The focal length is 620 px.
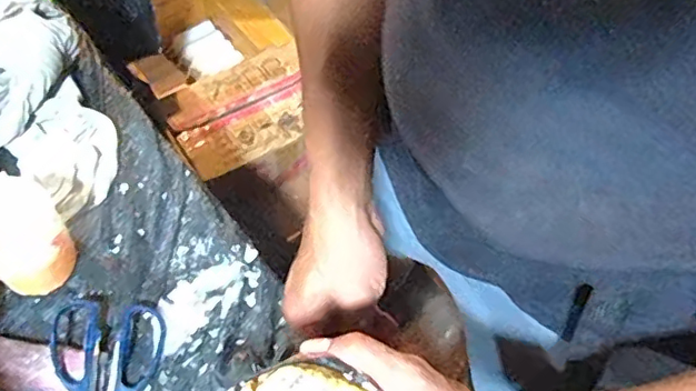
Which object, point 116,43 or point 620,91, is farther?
point 116,43

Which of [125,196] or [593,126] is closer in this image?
[593,126]

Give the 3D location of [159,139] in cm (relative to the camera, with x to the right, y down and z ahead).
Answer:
(-19.1, -5.7, 60.7)

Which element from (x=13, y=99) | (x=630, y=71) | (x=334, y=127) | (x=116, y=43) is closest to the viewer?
(x=630, y=71)

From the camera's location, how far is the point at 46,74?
0.577 meters

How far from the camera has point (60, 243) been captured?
0.485 m

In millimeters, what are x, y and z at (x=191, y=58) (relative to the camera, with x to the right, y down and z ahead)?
(-388, -339, 1499)

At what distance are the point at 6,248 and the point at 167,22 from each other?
1181mm

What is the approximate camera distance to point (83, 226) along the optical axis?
1.816ft

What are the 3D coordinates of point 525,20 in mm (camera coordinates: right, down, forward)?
(69, -70, 264)

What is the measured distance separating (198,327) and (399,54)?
30.2 cm

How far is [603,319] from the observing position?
41.2 cm

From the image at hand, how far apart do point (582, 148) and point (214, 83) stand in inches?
37.39

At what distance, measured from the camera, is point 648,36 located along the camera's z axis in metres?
0.230

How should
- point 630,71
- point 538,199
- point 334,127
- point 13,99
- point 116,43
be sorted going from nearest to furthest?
point 630,71, point 538,199, point 334,127, point 13,99, point 116,43

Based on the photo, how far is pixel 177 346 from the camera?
0.500 m

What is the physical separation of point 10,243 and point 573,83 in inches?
16.36

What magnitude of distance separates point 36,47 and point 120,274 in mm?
251

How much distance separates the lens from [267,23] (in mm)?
1529

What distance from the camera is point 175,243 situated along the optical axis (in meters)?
0.550

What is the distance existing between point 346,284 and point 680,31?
0.263m

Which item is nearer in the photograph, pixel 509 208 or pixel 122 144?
pixel 509 208

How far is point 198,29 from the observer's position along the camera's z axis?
153.7cm
